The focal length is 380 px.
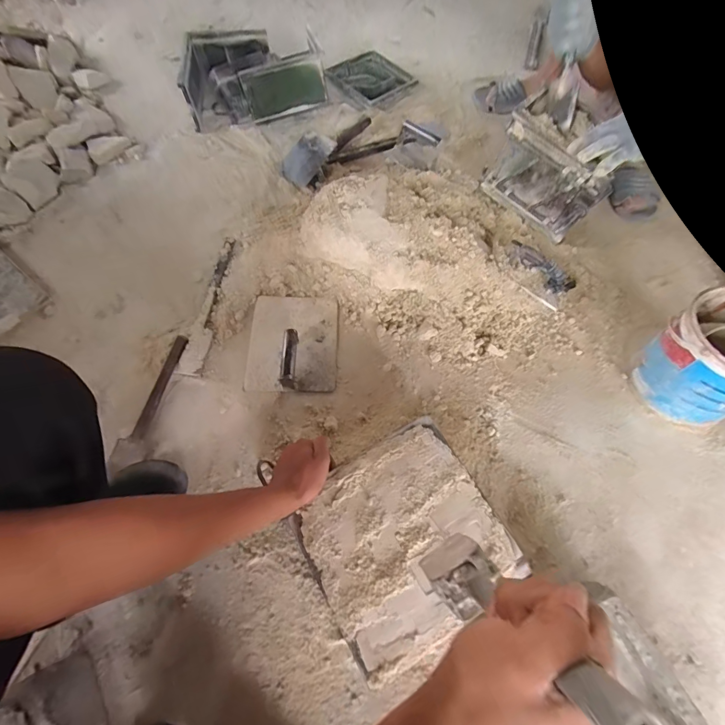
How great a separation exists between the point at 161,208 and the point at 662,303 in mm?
1111

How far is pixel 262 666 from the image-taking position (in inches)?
20.94

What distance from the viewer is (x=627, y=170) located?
89.8 cm

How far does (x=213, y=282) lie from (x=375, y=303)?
1.077 feet

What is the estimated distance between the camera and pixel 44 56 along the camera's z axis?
0.908 metres

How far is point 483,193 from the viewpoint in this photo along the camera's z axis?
918mm

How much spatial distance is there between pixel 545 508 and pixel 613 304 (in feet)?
1.523

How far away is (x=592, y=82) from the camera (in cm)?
91.1

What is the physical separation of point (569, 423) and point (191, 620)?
695 mm

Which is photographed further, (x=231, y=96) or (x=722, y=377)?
(x=231, y=96)

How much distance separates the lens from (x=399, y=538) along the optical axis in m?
0.483

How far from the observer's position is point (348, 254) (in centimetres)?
73.7

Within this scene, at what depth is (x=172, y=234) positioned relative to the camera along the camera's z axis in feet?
2.689

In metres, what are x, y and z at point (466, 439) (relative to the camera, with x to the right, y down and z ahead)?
(0.178, 0.132, 0.644)

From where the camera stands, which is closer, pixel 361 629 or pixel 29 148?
pixel 361 629

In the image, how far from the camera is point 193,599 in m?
0.561

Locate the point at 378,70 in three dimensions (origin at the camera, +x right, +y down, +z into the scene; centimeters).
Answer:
(4.5, -82.0, 105.8)

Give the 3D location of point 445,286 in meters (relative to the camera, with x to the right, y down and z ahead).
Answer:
(0.160, -0.148, 0.729)

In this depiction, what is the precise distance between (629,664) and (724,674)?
191 millimetres

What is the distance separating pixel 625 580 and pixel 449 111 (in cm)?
113.0

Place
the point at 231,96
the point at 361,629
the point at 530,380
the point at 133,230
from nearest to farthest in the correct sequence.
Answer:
1. the point at 361,629
2. the point at 530,380
3. the point at 133,230
4. the point at 231,96

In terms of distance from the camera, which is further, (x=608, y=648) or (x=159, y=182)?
(x=159, y=182)

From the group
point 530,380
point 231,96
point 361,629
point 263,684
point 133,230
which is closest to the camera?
point 361,629
